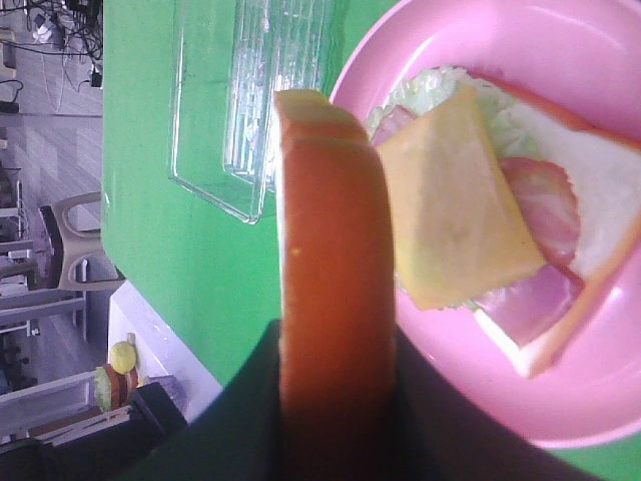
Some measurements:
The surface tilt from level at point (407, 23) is 61 deg.
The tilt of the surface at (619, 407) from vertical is 34 deg.
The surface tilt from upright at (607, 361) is 60 deg.
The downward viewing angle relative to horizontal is 40 deg.
